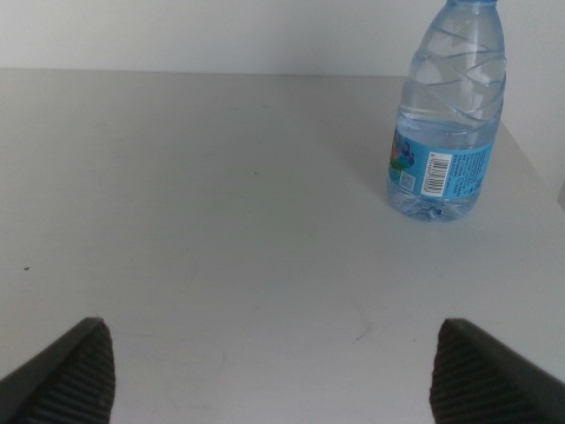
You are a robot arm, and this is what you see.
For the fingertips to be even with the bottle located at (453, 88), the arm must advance 23 cm.
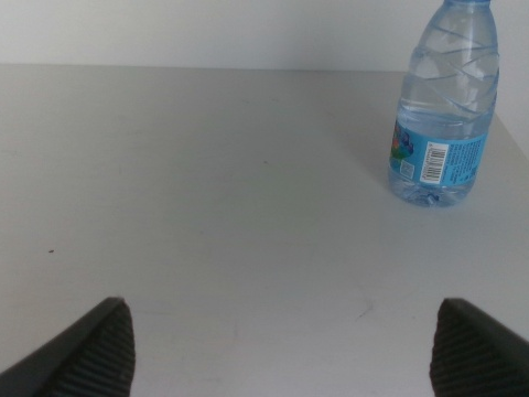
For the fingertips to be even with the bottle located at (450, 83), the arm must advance 23 cm.
